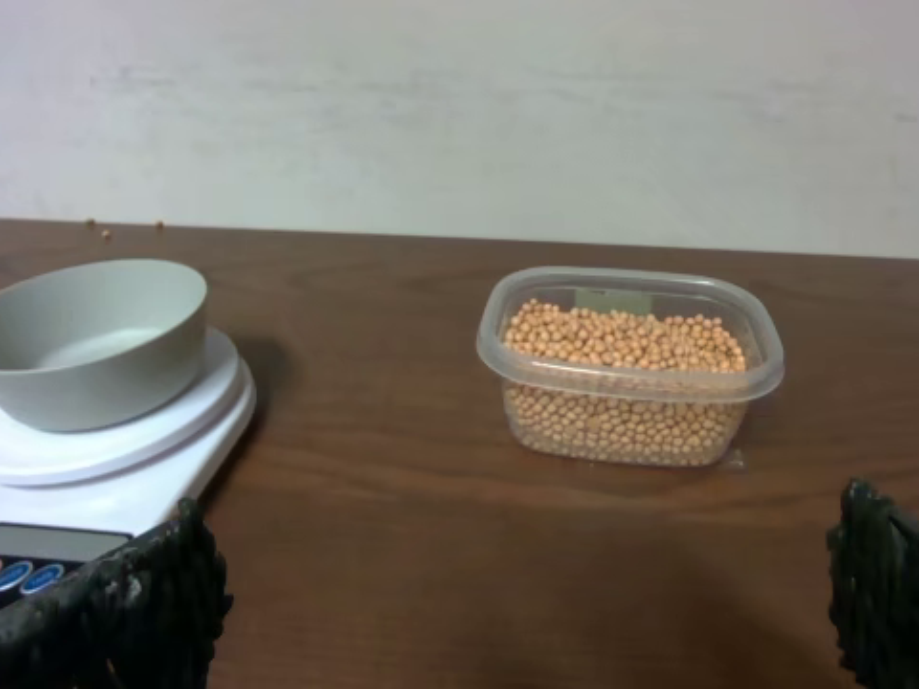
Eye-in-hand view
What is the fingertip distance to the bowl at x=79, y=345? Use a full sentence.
Measured from the fingertips, the bowl at x=79, y=345 is 0.373 meters away.
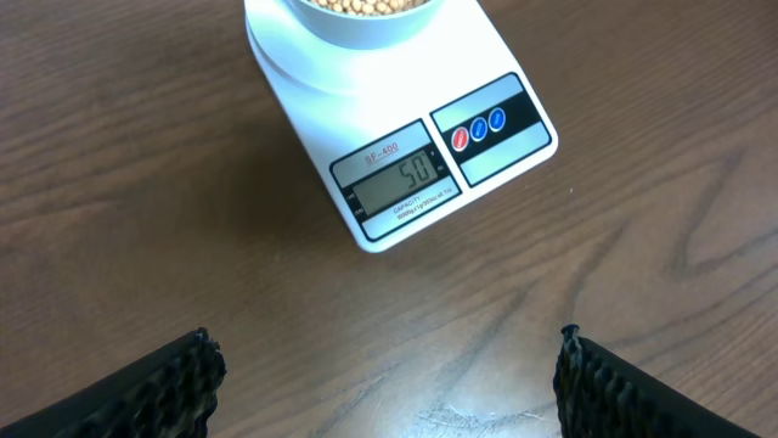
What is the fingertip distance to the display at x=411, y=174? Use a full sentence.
Measured from the fingertips, the display at x=411, y=174 is 0.166 meters away.
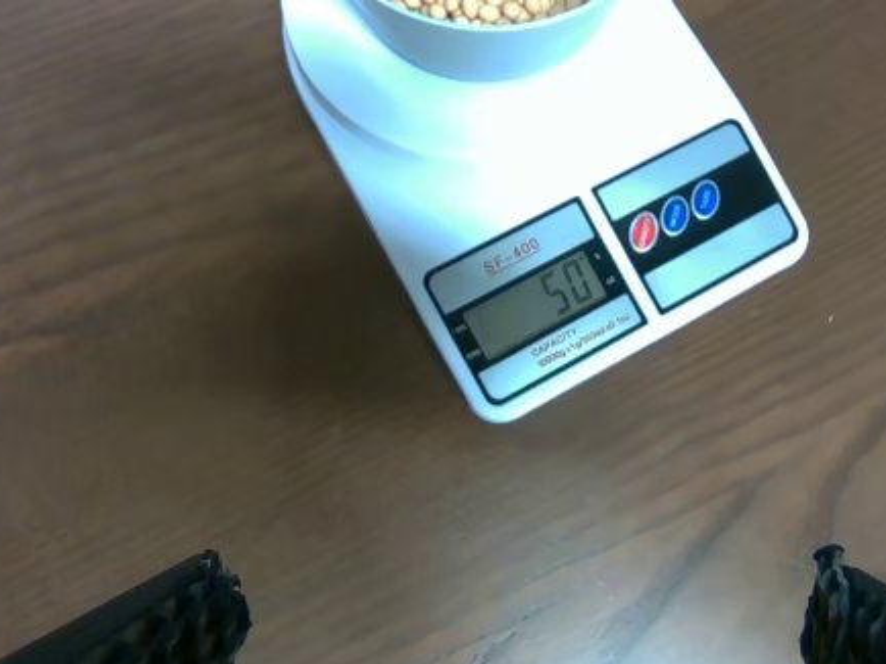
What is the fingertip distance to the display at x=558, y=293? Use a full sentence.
Measured from the fingertips, the display at x=558, y=293 is 0.165 meters away.
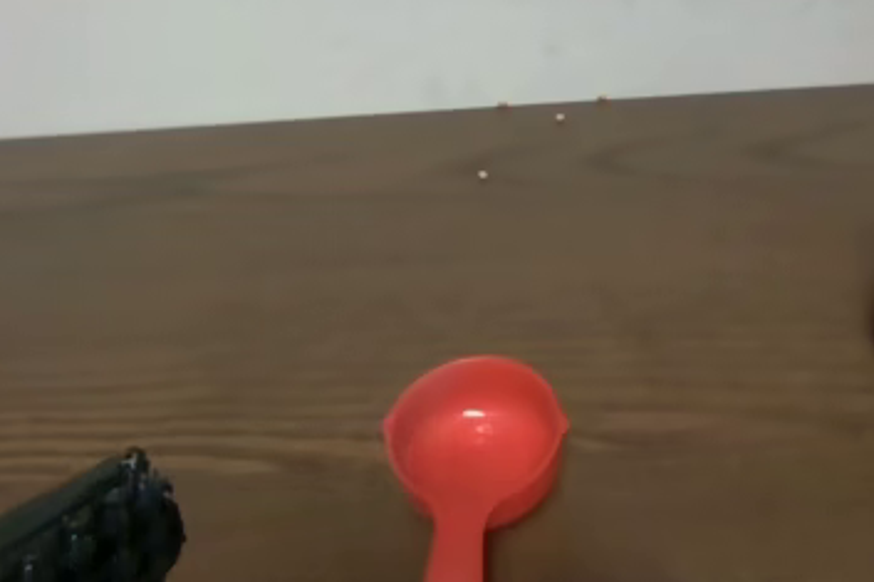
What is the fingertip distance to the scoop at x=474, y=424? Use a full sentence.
Measured from the fingertips, the scoop at x=474, y=424 is 0.221 meters away.
